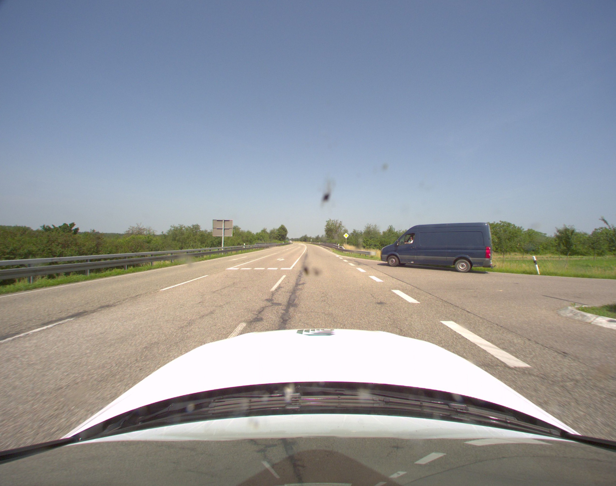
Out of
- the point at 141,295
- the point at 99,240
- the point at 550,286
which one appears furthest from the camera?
the point at 99,240

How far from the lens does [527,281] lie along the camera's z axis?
8860 millimetres

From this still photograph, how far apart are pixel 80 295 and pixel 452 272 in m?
13.7

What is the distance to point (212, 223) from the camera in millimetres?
28117

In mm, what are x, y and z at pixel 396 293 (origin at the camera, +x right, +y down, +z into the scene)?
(2378, 1444, 6534)

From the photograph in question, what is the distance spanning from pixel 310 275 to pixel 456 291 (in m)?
5.31

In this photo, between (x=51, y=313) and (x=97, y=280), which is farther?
(x=97, y=280)

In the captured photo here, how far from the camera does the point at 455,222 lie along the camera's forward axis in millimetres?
12402

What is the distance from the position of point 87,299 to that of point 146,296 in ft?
4.52

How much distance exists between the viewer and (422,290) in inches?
271

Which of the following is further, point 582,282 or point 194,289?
point 582,282

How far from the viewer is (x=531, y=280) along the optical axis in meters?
9.02

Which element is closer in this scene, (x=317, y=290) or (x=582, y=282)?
(x=317, y=290)

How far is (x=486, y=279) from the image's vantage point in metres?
8.98

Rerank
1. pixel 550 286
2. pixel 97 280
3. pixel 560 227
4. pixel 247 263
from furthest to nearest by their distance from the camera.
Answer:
pixel 560 227 > pixel 247 263 > pixel 97 280 > pixel 550 286

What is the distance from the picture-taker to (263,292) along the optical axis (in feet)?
21.5

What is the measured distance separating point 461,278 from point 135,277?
1313 centimetres

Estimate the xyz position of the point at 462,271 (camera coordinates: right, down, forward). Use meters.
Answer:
(7.55, 1.46, 11.55)

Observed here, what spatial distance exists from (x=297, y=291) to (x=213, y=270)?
21.1ft

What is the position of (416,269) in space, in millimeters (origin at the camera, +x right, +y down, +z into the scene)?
(4888, 1296, 10772)

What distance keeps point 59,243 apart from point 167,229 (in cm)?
5839

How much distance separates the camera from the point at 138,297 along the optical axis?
6035 mm

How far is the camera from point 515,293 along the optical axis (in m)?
6.49
